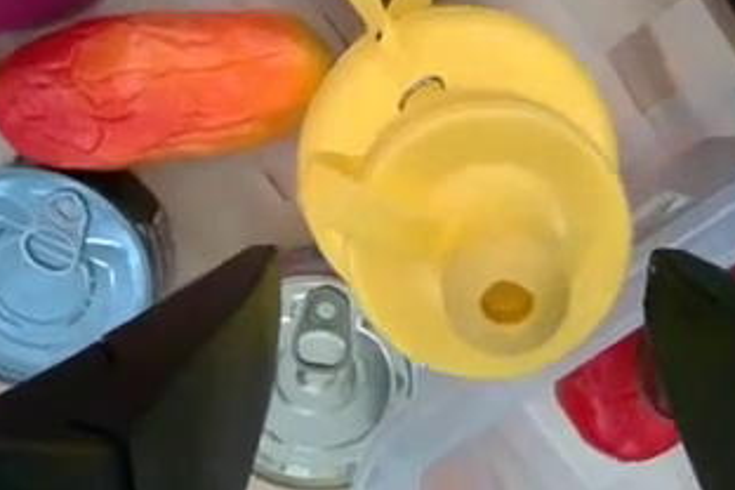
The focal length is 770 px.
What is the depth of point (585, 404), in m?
0.272
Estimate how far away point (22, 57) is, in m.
0.251
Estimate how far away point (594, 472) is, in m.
0.327
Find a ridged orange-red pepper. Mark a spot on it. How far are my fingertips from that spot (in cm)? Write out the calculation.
Where the fingertips would meet: pixel (466, 278), depth ≈ 10.9 cm
Ridged orange-red pepper: pixel (163, 88), depth ≈ 24.7 cm
Ahead = object depth − fingertip depth = 24.7 − 10.9 = 13.8 cm
Right of the fingertips ≈ -8.5 cm
Down from the fingertips ≈ -3.8 cm
Distance = √(ahead² + right² + down²) = √(13.8² + (-8.5)² + (-3.8)²) = 16.6 cm
